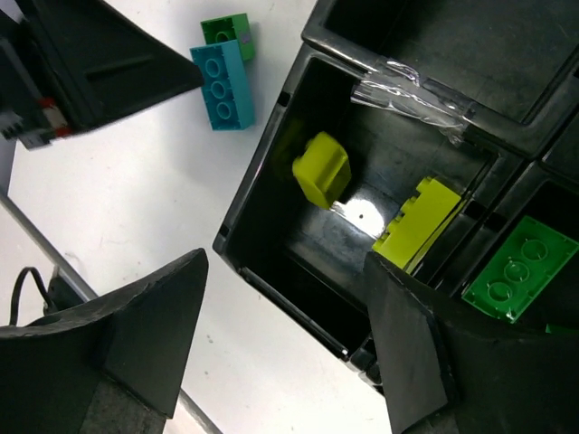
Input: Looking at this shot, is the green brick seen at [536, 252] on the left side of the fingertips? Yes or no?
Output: No.
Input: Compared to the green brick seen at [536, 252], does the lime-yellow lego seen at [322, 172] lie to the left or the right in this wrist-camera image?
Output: Left.
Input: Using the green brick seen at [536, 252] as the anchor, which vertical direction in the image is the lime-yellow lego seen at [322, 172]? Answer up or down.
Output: Up.
